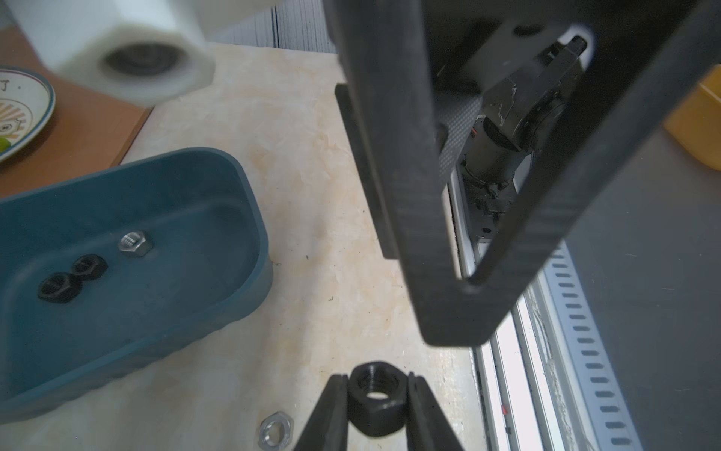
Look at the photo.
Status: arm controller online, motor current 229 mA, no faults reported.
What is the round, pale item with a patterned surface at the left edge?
A plate
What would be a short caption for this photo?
Gripper holding a nut over a worktop
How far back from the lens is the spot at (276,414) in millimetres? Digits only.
196
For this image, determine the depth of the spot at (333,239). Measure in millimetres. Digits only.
280
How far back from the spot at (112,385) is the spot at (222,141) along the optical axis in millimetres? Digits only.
129
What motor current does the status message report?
229 mA
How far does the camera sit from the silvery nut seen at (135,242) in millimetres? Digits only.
248
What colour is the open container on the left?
The container is dark teal blue.
